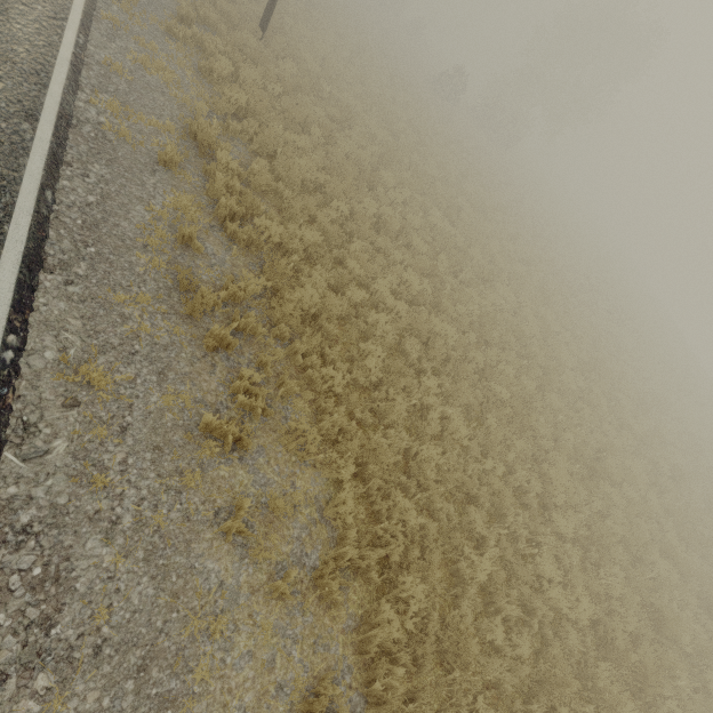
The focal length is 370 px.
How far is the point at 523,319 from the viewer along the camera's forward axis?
13336mm

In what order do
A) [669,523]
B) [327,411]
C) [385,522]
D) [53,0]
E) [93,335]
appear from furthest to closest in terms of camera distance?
1. [669,523]
2. [53,0]
3. [327,411]
4. [385,522]
5. [93,335]

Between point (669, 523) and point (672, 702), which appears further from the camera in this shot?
point (669, 523)

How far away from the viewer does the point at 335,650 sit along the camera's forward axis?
13.8 ft

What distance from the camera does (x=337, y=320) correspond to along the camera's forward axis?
7.71 m

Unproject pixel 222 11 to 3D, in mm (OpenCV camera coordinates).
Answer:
(-4413, -11346, 11966)

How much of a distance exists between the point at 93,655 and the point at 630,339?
26.1 m

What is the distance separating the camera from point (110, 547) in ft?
11.6

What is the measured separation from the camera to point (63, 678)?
2956 millimetres

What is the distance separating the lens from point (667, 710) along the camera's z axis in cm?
672

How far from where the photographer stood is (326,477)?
536 cm

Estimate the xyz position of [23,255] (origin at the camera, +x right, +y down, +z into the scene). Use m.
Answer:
(-3.98, -1.21, 4.38)

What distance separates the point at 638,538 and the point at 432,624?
7383mm

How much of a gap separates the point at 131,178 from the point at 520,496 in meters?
9.72

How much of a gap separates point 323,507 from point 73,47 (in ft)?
31.5

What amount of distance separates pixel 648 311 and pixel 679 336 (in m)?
7.94

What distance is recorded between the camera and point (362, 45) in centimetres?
2314

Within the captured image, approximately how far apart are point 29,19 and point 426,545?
37.4 feet

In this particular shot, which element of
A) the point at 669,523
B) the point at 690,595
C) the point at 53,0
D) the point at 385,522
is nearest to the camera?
the point at 385,522

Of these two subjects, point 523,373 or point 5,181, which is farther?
point 523,373

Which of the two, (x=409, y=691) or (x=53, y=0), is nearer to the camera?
(x=409, y=691)

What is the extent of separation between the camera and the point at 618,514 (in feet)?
31.2
